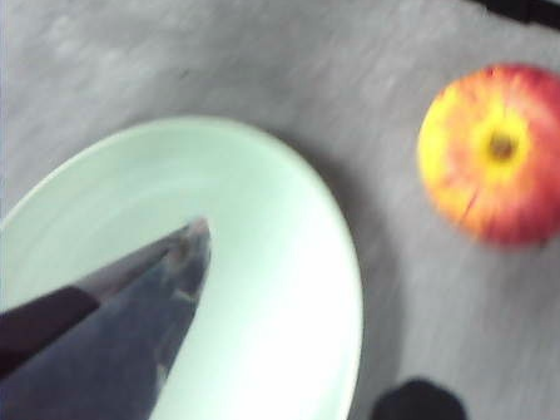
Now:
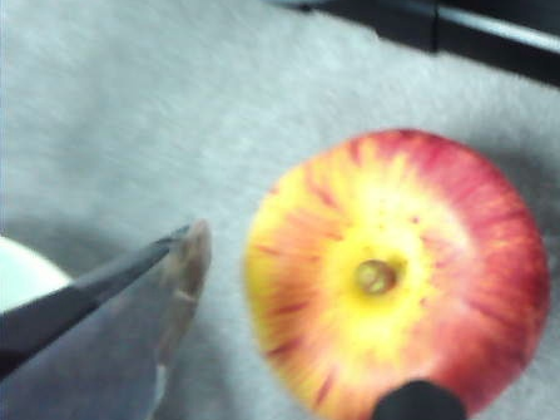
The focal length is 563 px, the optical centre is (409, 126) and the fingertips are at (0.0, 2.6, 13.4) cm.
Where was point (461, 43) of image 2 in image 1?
[548, 16]
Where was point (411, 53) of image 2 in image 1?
[510, 22]
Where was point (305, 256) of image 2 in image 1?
[461, 130]
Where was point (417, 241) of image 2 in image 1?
[526, 124]
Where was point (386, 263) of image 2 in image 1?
[508, 136]
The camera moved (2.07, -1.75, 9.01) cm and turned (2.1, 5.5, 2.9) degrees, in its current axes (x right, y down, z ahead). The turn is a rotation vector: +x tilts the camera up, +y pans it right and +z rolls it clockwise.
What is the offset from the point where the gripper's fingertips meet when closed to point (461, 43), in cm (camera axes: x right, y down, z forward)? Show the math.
Match in image 1: (548, 16)
Lens distortion: small
Corrected for the turn = (548, 16) rotated by (-2.1, -5.5, -2.9) degrees = (486, 34)
Shift in x = 486 - 461 = 25 px
Pixels from centre = 486 - 409 = 77 px
Depth = (focal length * move right - pixels from centre * move ahead) / shift = (563 * 2.07 - 77 * 9.01) / 25 = (1165.41 - 693.77) / 25 = 471.64 / 25 = 18.9 cm
Right of the camera = (x - centre x) * depth / focal length = (461 - 409) * 18.9 / 563 = 1.7 cm
Down from the camera = (y - centre y) * depth / focal length = (43 - 126) * 18.9 / 563 = -2.8 cm
From the fingertips = (right, down, depth) - fingertips = (1.7, -2.8, 18.9) - (0.0, 2.6, 13.4) = (1.7, -5.4, 5.5) cm
If I closed now, would that point be between the fingertips? no
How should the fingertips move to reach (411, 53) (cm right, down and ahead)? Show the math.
Match in image 1: (510, 22)
Lens distortion: small
Corrected for the turn = (510, 22) rotated by (-2.1, -5.5, -2.9) degrees = (450, 41)
Shift in x = 450 - 411 = 39 px
Pixels from centre = 450 - 409 = 41 px
Depth = (focal length * move right - pixels from centre * move ahead) / shift = (563 * 2.07 - 41 * 9.01) / 39 = (1165.41 - 369.41) / 39 = 796 / 39 = 20.4 cm
Right of the camera = (x - centre x) * depth / focal length = (411 - 409) * 20.4 / 563 = 0.1 cm
Down from the camera = (y - centre y) * depth / focal length = (53 - 126) * 20.4 / 563 = -2.6 cm
From the fingertips = (right, down, depth) - fingertips = (0.1, -2.6, 20.4) - (0.0, 2.6, 13.4) = (0.1, -5.2, 7.0) cm
If I closed now, would that point be between the fingertips? no
